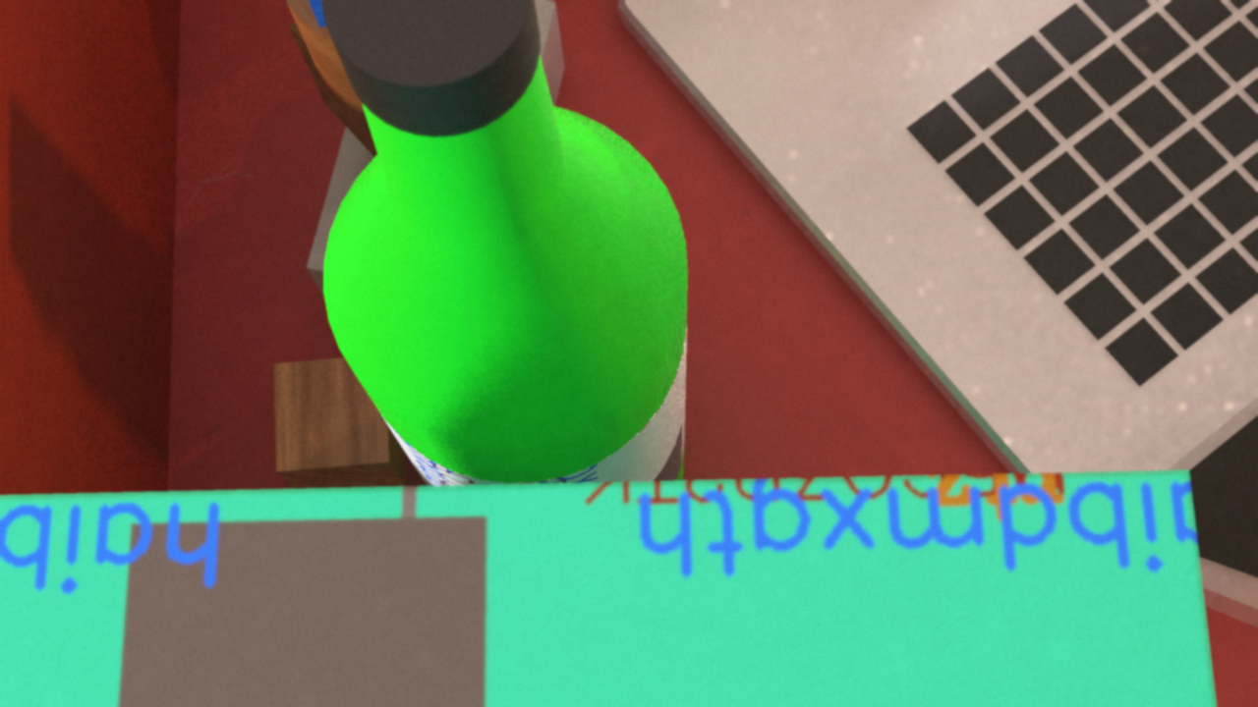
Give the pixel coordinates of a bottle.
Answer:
[502, 259]

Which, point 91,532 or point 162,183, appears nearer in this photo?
point 91,532

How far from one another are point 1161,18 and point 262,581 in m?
0.432

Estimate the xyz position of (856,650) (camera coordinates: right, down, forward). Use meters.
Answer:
(0.028, 0.036, 0.202)

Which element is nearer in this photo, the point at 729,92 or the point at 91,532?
the point at 91,532

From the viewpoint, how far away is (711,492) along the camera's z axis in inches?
8.19

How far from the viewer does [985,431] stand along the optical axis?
1.687 ft

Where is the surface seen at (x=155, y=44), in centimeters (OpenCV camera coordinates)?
(-15.4, -10.1, 54.3)

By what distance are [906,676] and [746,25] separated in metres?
0.384

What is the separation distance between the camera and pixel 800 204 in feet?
1.757

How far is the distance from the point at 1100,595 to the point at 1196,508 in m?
0.294

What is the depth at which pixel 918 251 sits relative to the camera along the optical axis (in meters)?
0.530

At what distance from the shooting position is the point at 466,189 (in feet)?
0.880

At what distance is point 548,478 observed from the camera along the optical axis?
36.9 cm

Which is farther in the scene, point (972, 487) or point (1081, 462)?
point (1081, 462)

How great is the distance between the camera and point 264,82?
56.7 cm

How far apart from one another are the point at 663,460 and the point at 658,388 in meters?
0.070

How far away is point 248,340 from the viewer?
1.771 ft
